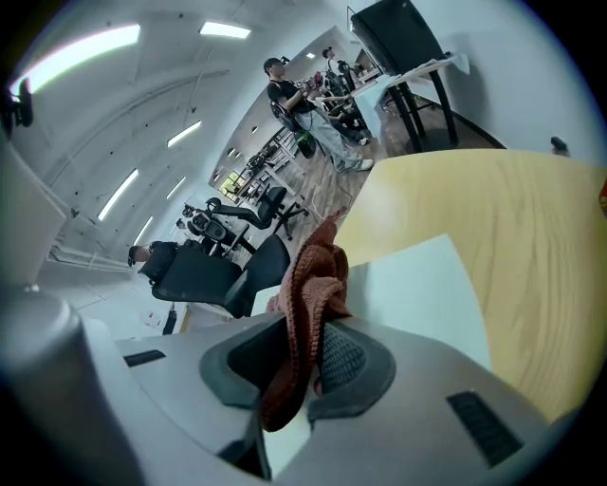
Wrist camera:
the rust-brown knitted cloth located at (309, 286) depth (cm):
9
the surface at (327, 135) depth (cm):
137
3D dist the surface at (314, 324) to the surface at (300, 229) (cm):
173
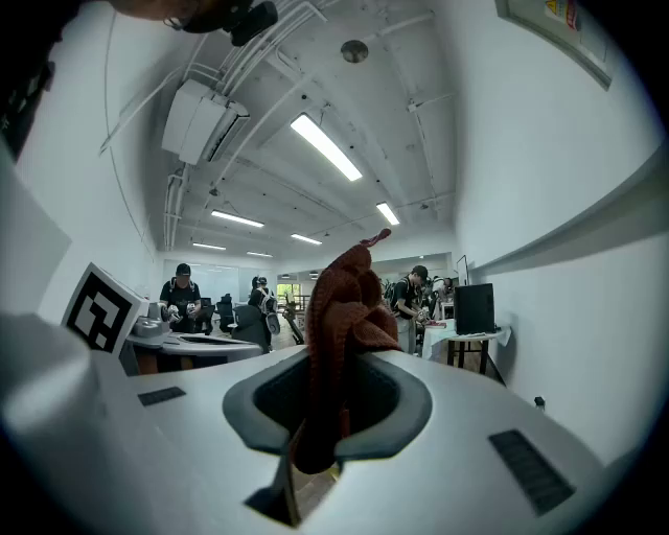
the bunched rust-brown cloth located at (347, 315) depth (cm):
9
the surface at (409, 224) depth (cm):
474
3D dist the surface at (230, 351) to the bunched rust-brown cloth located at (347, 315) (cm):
12
